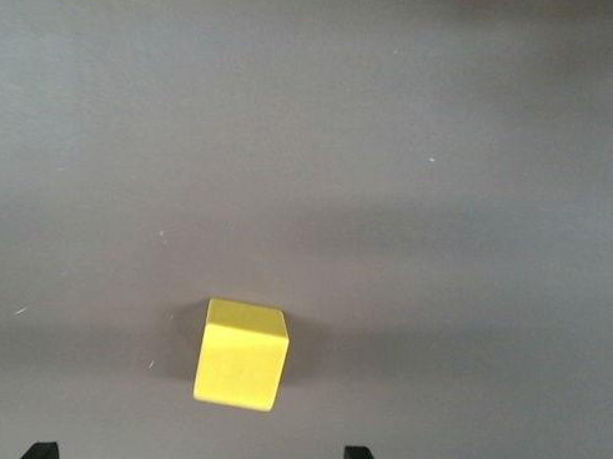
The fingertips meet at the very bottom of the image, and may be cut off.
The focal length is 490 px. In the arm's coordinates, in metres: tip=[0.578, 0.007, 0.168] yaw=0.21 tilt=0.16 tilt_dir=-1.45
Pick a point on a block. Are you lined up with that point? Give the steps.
Block: pixel (241, 353)
Spot straight below the gripper: (219, 329)
Offset right in the picture ≈ 0.012 m
Offset up in the picture ≈ -0.015 m
Picture right, in the arm's axes = (cos(yaw), sin(yaw)) = (cos(0.21), sin(0.21)) = (0.978, 0.208)
Picture up, in the arm's axes = (-sin(yaw), cos(yaw)) = (-0.208, 0.978)
Move = offset right × picture right + offset up × picture up = 0.012 × (0.978, 0.208) + (-0.015) × (-0.208, 0.978) = (0.015, -0.012) m
Goal = tip + move = (0.578, 0.007) + (0.015, -0.012) = (0.593, -0.005) m
Distance to move = √(0.015² + (-0.012)²) = 0.019 m
Lined up (within 0.02 m)? 0.019 < 0.02, so yes
